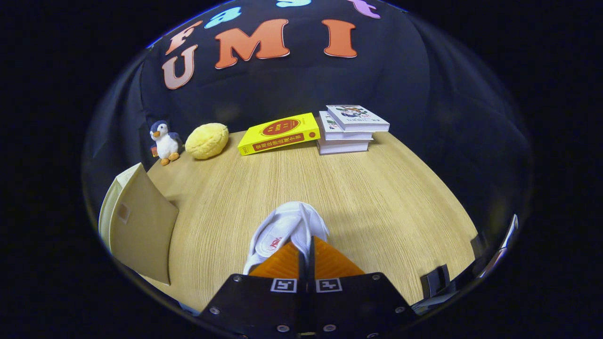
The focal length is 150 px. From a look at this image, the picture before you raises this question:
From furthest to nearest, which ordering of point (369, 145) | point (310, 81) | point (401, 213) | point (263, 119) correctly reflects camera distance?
point (263, 119)
point (310, 81)
point (369, 145)
point (401, 213)

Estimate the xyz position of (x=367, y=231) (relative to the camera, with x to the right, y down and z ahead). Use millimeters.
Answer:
(103, 110, 235)

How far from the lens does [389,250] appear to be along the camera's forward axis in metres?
0.200

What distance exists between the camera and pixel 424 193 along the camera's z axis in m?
0.278

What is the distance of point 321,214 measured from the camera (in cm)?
27.2

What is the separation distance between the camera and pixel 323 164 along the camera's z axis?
386 mm

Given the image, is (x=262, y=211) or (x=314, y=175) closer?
(x=262, y=211)

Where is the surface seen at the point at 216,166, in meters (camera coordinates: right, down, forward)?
(-0.277, -0.033, 0.418)

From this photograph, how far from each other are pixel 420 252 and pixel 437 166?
0.764 metres

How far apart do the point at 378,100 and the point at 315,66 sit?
1.102 ft

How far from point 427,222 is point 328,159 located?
0.296 m

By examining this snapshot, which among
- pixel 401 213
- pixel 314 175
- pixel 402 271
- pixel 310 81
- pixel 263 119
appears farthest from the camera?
pixel 263 119

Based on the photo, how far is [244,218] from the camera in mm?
275

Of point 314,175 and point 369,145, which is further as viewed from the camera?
point 369,145

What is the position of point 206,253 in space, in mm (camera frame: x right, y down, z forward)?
(-189, 166, 208)

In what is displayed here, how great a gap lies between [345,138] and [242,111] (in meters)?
0.515

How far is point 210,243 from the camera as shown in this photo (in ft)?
0.741

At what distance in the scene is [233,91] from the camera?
547mm

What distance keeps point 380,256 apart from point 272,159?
368 mm

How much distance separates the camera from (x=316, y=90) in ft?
1.867

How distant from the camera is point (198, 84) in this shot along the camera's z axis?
48.5 centimetres

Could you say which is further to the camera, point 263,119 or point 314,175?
point 263,119

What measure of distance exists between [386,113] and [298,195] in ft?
2.113
